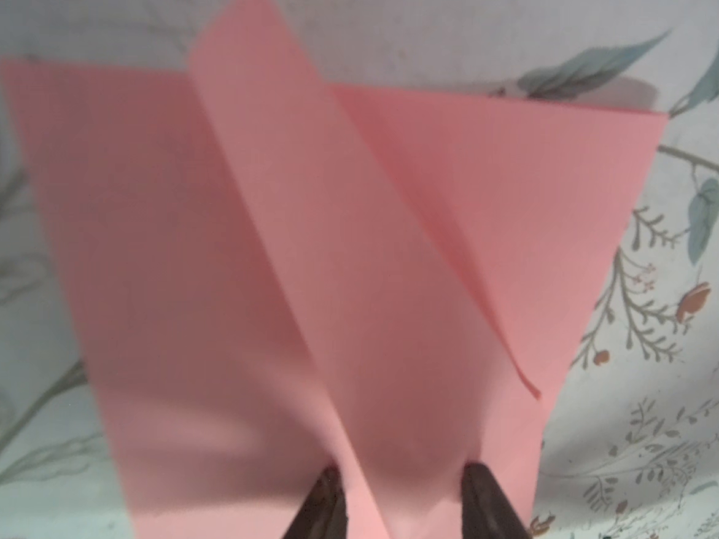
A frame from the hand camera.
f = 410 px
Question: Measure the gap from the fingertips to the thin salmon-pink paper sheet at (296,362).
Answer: 42 mm

